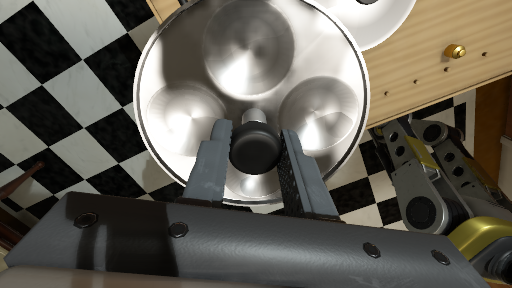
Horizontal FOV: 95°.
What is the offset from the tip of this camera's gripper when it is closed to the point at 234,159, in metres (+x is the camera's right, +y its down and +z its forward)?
(-0.011, 0.013, -0.016)

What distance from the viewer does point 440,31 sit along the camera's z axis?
40.7cm

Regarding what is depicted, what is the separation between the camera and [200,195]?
0.278 ft

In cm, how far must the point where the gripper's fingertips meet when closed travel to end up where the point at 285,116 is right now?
4.2

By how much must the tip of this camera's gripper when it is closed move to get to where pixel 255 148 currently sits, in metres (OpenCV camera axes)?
(0.001, 0.007, -0.019)

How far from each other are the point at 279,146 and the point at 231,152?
0.027m

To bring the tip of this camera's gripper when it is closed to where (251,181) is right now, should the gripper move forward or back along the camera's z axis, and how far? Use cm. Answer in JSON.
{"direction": "forward", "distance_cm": 6.7}

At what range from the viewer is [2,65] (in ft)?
3.839

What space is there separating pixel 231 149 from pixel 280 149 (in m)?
0.028

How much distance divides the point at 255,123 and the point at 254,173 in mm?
30

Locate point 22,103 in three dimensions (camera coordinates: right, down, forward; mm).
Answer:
(-1256, -218, 1270)

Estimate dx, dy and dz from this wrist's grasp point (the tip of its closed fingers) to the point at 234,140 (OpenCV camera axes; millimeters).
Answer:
(-11, 2, -22)

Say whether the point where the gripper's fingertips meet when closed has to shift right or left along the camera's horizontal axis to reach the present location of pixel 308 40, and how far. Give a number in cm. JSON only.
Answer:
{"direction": "right", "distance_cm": 3.5}

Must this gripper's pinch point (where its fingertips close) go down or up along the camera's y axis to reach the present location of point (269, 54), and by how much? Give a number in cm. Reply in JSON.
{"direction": "up", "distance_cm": 5.8}

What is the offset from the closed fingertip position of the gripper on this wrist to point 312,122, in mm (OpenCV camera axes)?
(47, -14, 40)

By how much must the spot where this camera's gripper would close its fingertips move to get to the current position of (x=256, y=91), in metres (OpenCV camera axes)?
(0.001, -0.034, 0.016)

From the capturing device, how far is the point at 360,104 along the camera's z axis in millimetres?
175

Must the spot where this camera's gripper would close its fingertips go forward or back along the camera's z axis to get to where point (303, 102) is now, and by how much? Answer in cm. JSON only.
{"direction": "forward", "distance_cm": 3.1}

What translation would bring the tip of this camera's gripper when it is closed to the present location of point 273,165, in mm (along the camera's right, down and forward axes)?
(11, 17, -13)

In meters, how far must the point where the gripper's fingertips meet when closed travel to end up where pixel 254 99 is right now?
0.034
